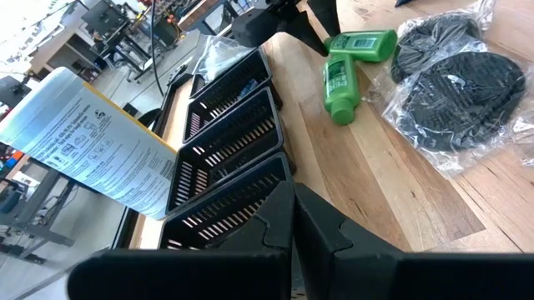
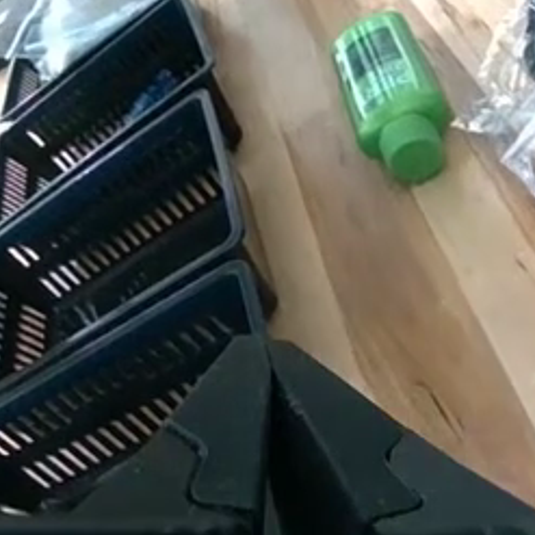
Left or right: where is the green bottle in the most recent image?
Right.
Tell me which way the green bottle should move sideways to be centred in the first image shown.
Left.
